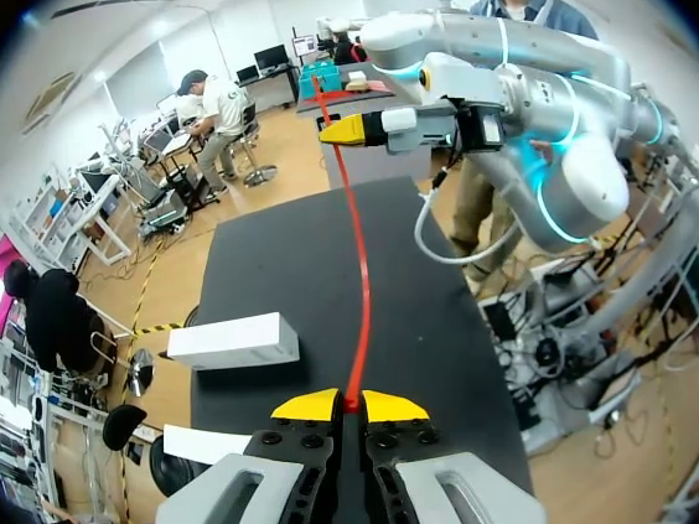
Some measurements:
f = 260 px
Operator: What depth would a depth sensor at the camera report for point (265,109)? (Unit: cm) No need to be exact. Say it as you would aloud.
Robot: Four hundred seventeen centimetres.
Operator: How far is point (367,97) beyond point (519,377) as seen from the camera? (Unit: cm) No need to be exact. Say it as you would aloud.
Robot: Fifty-four centimetres.
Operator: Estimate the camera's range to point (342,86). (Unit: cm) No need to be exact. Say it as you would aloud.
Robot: One hundred sixty-three centimetres.
